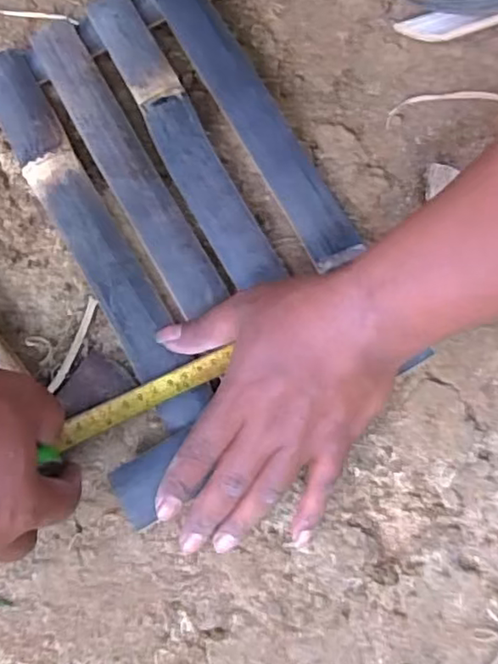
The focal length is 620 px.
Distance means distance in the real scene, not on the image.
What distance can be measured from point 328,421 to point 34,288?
219mm

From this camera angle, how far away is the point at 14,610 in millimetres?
379

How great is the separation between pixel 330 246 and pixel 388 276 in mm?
107

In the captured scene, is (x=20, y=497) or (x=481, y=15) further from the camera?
(x=481, y=15)

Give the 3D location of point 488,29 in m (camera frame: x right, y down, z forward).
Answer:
(0.187, -0.236, 0.474)

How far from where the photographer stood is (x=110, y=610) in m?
0.38

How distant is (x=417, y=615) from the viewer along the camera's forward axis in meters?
0.38

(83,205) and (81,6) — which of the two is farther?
(81,6)

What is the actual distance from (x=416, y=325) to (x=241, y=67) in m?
0.24

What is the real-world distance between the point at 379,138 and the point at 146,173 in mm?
177

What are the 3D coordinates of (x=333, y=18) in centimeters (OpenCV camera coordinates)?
(6.7, -24.8, 47.9)

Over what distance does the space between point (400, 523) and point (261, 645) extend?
109mm

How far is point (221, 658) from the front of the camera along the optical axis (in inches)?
14.69

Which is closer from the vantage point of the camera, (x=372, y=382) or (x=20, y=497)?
(x=20, y=497)

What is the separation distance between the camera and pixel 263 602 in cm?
38.0

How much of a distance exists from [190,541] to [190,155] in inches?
9.88

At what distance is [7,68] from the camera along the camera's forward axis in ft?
1.44

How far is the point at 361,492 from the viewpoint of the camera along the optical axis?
395mm

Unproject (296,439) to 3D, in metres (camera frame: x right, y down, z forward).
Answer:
(0.027, 0.060, 0.357)

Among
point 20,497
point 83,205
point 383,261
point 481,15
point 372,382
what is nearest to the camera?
point 20,497

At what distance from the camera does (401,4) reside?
0.48 m

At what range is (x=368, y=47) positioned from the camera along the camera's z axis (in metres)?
0.48

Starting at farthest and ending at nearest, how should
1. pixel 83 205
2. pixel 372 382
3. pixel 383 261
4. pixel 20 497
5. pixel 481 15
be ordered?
pixel 481 15
pixel 83 205
pixel 372 382
pixel 383 261
pixel 20 497
